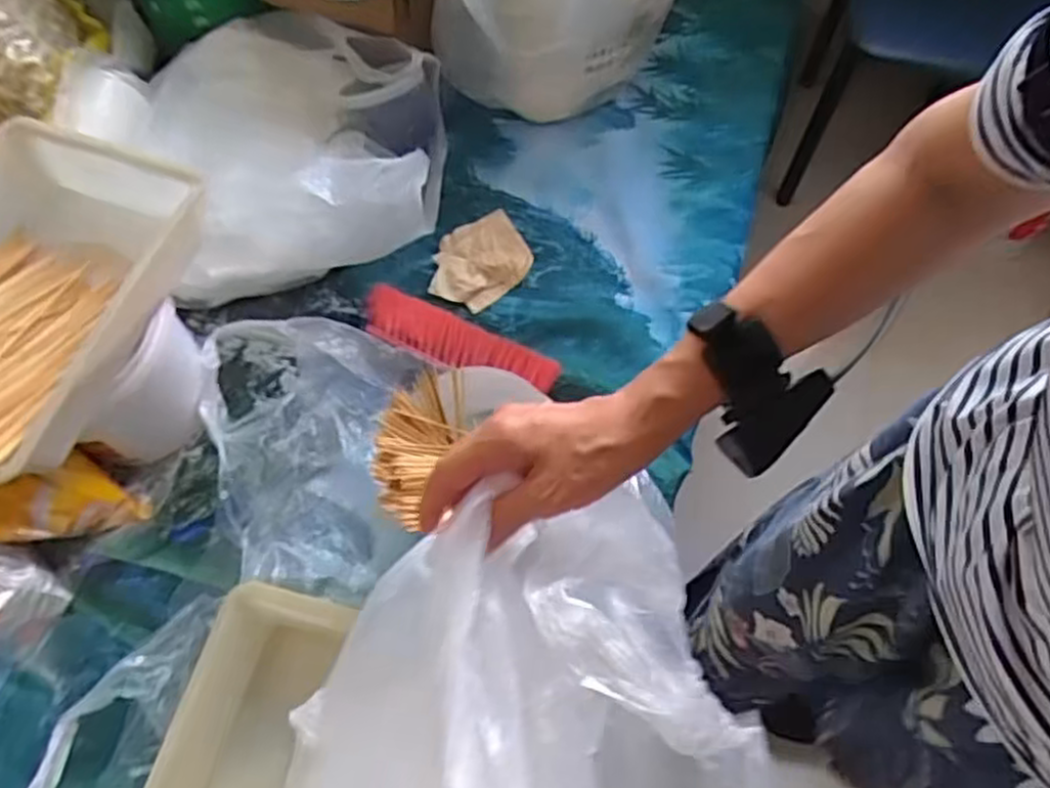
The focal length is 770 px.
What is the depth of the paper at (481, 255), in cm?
102.1
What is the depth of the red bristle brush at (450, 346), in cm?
95.2
